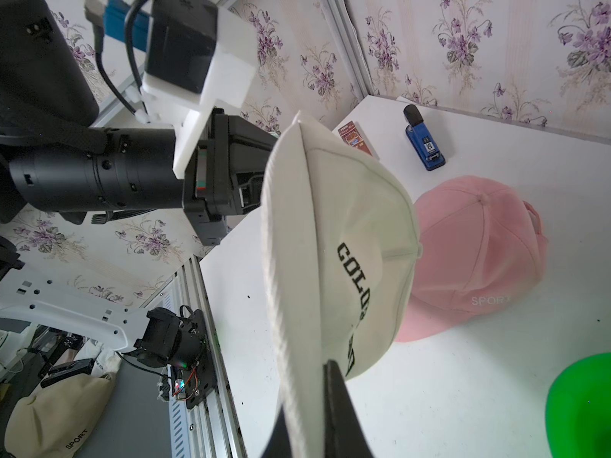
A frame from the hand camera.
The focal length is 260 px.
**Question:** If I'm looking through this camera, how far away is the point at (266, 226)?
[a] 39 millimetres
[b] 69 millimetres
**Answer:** b

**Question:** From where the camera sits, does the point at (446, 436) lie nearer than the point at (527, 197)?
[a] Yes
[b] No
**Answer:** a

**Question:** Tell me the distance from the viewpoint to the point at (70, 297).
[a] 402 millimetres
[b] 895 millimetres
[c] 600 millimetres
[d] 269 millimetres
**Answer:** a

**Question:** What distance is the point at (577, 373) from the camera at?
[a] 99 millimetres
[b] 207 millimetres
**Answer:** b

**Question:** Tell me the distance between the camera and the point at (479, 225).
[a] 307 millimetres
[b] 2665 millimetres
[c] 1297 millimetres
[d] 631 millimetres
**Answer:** a

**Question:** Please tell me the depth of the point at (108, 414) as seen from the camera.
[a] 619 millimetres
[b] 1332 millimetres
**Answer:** a

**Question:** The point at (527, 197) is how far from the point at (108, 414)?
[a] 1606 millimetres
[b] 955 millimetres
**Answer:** b

